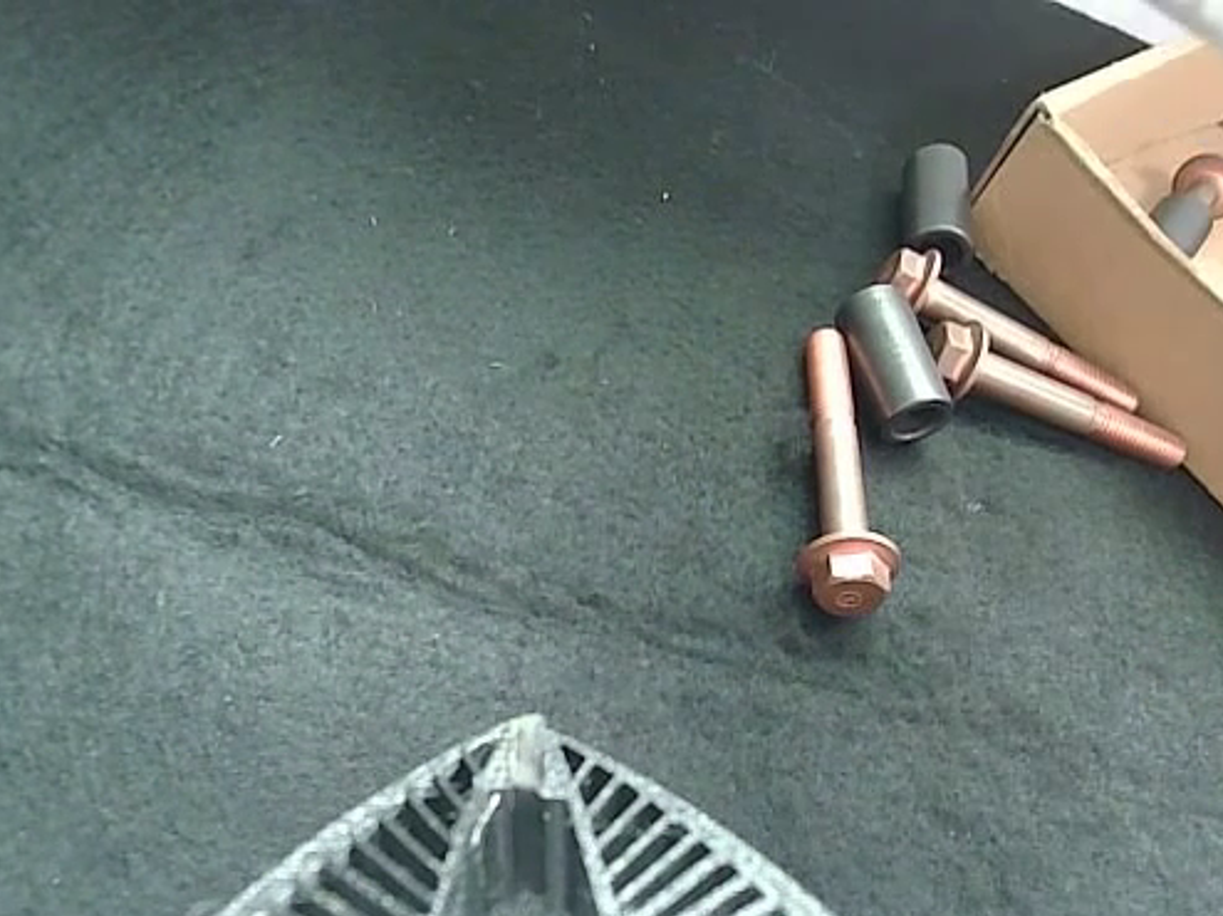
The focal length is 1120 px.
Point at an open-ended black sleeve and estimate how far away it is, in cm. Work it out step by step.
Pixel: (899, 365)
Edge pixels: (862, 291), (925, 433)
Size in the image = √((925 − 862)² + (433 − 291)²) = 155 px
Actual size ≈ 3.7 cm
Depth = focal length × actual size ÷ size in the image = 1120 × 3.7 ÷ 155 = 26.7 cm
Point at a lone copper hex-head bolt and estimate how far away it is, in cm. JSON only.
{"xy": [833, 483], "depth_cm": 23.5}
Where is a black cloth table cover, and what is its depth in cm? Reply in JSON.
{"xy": [236, 298], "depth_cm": 22.4}
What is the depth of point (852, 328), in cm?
26.2
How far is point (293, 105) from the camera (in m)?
0.252
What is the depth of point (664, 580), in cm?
22.1
